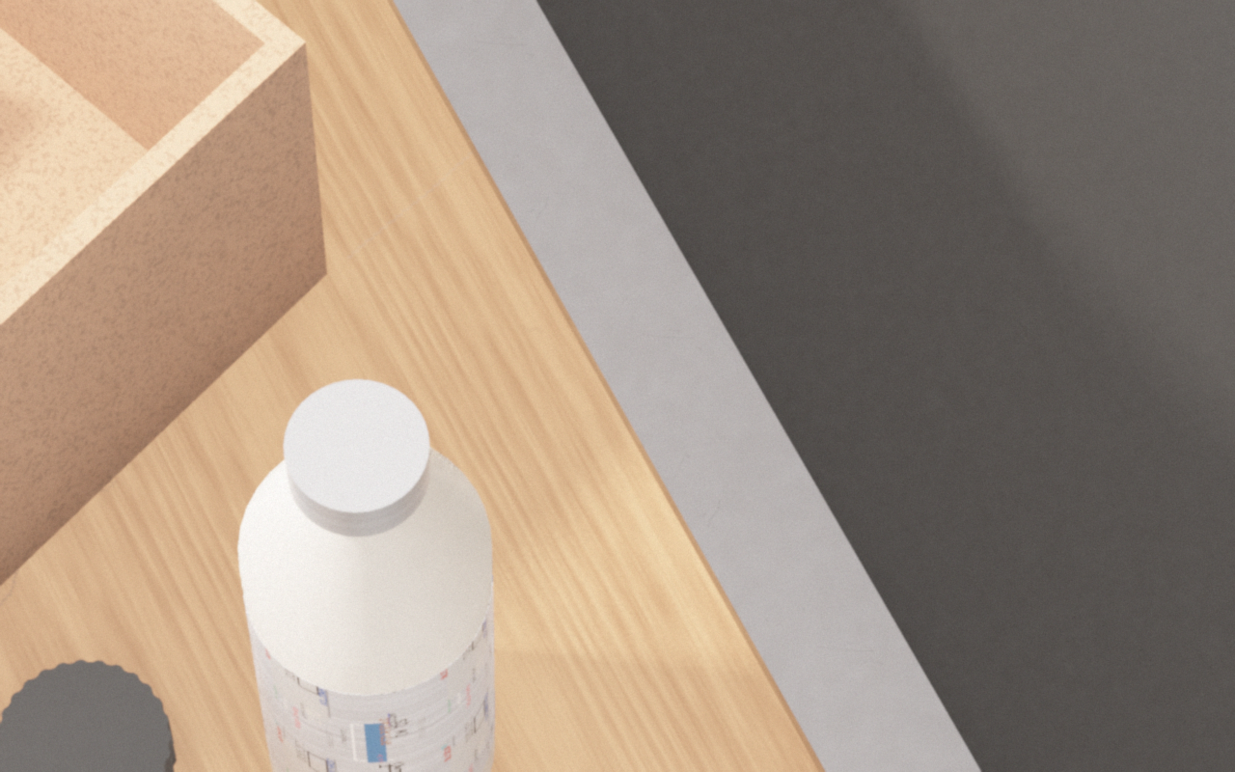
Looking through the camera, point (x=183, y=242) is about 98 cm away.
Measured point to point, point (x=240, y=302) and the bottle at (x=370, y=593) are 18 cm apart.
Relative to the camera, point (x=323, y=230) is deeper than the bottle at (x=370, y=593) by 20 cm.
